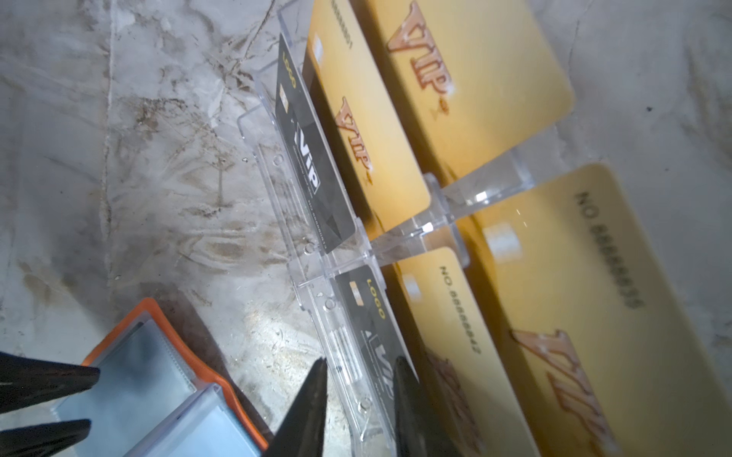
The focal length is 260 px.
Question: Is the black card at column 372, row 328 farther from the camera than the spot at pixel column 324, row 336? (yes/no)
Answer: No

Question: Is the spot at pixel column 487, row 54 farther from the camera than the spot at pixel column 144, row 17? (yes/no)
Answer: No

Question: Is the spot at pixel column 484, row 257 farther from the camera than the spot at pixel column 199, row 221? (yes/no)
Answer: No

